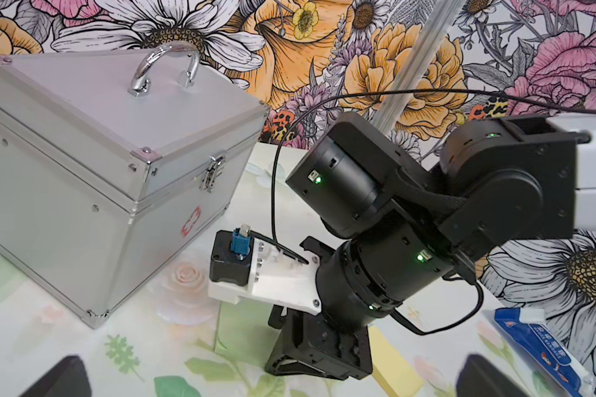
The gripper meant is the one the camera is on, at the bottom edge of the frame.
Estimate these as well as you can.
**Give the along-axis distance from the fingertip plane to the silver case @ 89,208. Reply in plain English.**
Looking down the gripper's axis, the fingertips are behind the silver case @ 89,208 by 18.2 centimetres.

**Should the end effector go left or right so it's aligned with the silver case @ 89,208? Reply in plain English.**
Relative to the end effector, the silver case @ 89,208 falls on the left.

